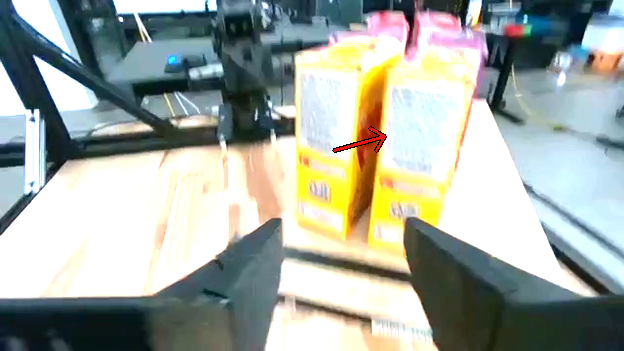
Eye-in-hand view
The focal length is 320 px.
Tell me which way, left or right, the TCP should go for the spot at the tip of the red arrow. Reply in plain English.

Measured against the claw, the spot at the tip of the red arrow lies right.

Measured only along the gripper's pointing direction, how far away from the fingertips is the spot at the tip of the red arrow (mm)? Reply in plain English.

Counting only the direction the gripper points, the spot at the tip of the red arrow is ahead of the jaw tips by 80 millimetres.

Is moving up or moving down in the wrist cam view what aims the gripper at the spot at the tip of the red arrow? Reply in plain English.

To point right at the spot at the tip of the red arrow, the image-frame shift for the gripper is up.

